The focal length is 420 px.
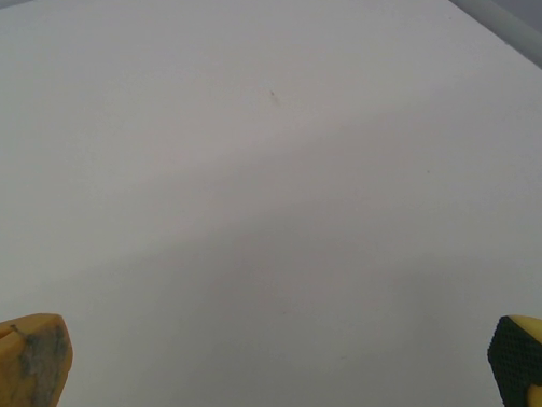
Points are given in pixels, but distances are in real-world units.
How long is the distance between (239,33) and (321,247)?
0.188 m

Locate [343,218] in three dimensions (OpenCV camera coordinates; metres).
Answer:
(0.033, 0.007, 0.195)

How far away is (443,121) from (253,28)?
15.6cm

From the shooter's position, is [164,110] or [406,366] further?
[164,110]

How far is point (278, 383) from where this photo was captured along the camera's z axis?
15.5 centimetres

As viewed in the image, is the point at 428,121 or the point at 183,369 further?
the point at 428,121

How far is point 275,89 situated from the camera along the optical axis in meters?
0.257

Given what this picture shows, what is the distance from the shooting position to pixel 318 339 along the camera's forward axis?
6.41 inches

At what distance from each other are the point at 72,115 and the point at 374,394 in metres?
0.231

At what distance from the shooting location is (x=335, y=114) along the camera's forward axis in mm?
237

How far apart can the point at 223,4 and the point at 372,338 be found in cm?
28.0

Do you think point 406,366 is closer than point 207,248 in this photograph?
Yes

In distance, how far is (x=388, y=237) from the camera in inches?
7.33

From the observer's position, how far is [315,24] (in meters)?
0.297

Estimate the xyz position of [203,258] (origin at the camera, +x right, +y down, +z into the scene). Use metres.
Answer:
(-0.030, 0.025, 0.190)

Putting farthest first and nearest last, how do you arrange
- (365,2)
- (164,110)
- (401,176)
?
(365,2) → (164,110) → (401,176)

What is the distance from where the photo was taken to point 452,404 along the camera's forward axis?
5.68 inches

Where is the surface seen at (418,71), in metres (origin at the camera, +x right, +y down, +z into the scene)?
(0.091, -0.081, 0.253)

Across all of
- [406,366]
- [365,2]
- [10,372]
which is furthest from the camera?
[365,2]

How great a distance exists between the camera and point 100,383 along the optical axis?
162 mm

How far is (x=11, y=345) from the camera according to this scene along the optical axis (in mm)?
79

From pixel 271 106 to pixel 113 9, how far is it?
19.4 cm

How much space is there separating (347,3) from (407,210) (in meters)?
0.194
